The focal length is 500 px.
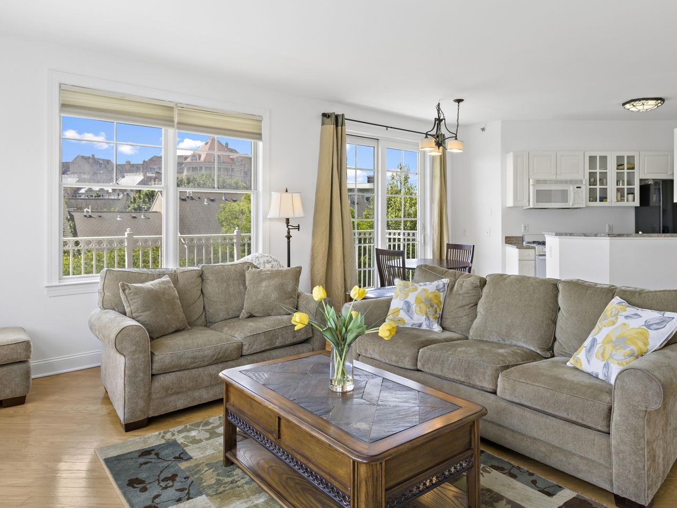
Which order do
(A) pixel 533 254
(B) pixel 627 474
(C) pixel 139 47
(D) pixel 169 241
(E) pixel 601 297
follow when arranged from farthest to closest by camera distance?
(A) pixel 533 254, (D) pixel 169 241, (C) pixel 139 47, (E) pixel 601 297, (B) pixel 627 474

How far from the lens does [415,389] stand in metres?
2.33

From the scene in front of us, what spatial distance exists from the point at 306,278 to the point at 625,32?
12.8 feet

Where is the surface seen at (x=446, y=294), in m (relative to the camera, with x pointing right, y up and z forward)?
(0.81, -0.29, 3.68)

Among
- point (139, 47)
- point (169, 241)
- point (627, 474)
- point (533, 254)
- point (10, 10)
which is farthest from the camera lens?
point (533, 254)

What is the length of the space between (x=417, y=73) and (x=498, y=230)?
120 inches

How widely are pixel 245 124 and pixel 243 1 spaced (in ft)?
6.83

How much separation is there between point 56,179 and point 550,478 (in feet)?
13.3

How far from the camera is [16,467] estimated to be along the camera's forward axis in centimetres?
274

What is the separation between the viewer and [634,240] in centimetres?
452

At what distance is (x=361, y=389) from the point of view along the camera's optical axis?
2.36 metres

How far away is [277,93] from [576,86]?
10.4 feet

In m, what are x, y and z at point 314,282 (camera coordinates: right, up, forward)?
(-0.25, -0.31, 5.73)

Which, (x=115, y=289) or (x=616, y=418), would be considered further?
(x=115, y=289)

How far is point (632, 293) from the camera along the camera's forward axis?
2.73 meters

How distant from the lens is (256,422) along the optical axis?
239 cm

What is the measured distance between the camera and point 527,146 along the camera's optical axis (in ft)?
21.9

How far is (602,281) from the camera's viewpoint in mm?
4660

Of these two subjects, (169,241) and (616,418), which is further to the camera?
(169,241)

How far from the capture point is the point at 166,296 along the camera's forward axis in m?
3.66

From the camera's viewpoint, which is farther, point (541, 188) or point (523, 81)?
point (541, 188)

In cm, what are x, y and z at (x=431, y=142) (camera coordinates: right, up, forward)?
(97, 115, 500)

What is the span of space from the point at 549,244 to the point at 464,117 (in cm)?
235
